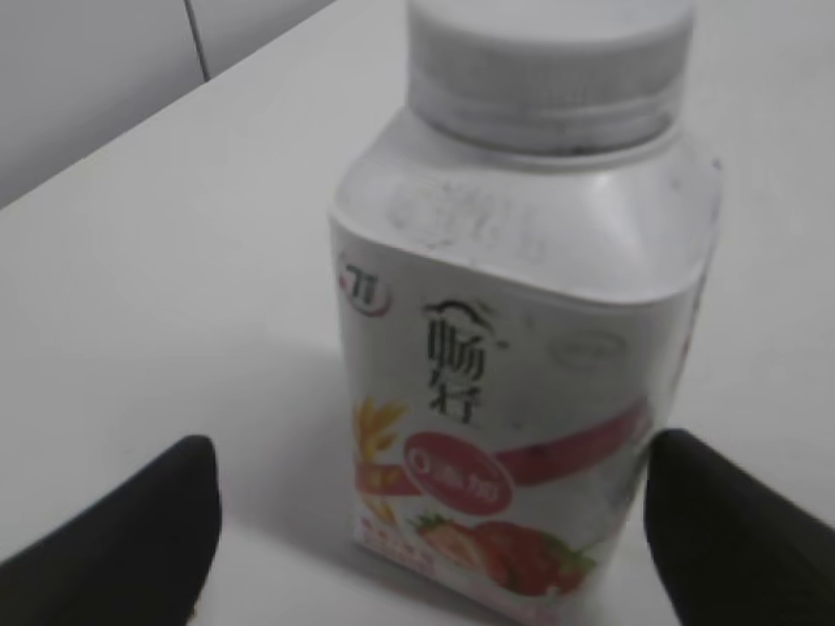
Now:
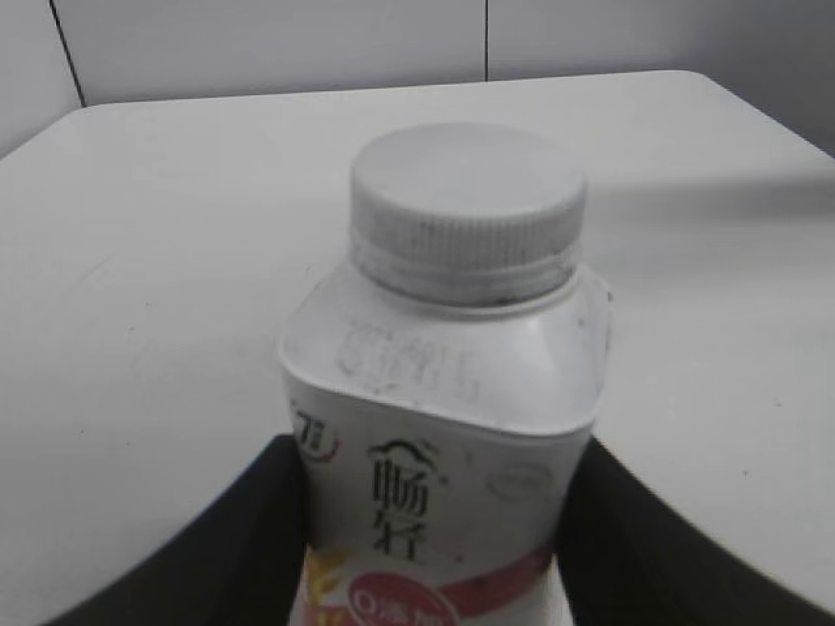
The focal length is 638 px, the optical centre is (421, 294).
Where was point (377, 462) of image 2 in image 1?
moved
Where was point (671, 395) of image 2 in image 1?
out of view
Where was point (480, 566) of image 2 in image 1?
moved
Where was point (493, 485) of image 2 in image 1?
moved
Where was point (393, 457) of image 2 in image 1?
moved
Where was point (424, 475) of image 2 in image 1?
moved
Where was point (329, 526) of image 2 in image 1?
on the gripper
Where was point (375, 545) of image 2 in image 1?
moved
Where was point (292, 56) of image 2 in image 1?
out of view
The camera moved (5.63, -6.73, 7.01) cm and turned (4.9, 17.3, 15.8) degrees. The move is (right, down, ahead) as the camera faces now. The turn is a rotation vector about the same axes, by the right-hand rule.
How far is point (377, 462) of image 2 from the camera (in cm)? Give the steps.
Same point in image 1: it moved, so can't triangulate
Depth ≈ 9.1 cm
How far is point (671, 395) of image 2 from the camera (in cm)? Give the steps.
Same point in image 1: out of view, so can't triangulate
Depth ≈ 23.5 cm
